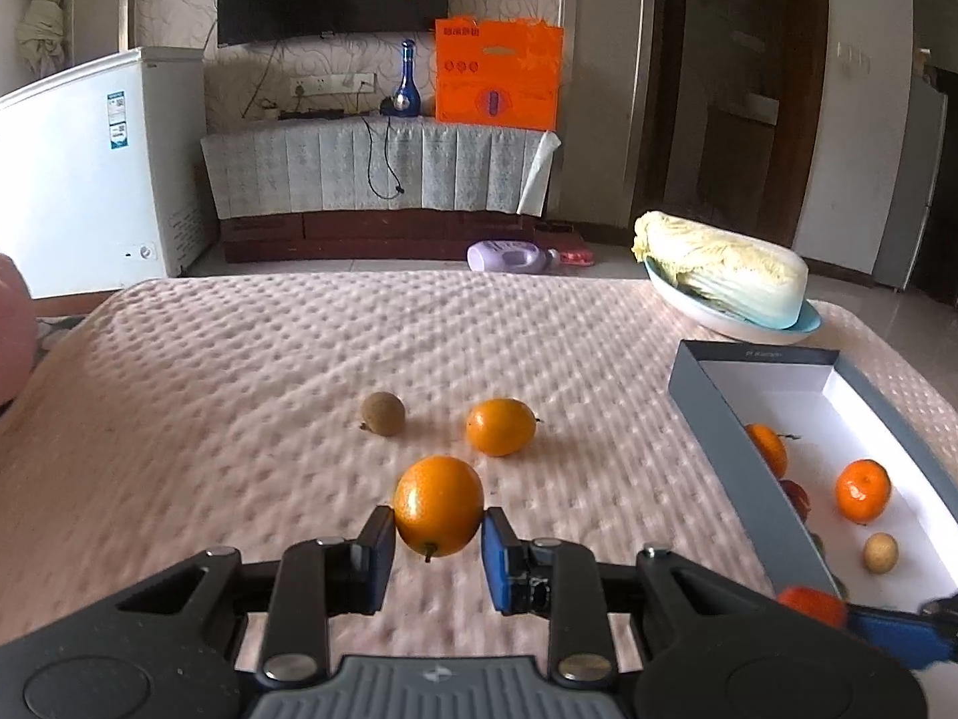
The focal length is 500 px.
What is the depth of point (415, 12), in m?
1.464
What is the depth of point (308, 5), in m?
1.416
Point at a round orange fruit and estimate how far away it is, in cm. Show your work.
Position in the image: (438, 505)
Opposite edges: (428, 456), (449, 554)
Size in pixels = √((449 − 428)² + (554 − 456)²) = 100 px
Real size ≈ 3.1 cm
Depth = focal length × real size ÷ size in pixels = 500 × 3.1 ÷ 100 = 15.5 cm
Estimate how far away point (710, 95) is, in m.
2.594
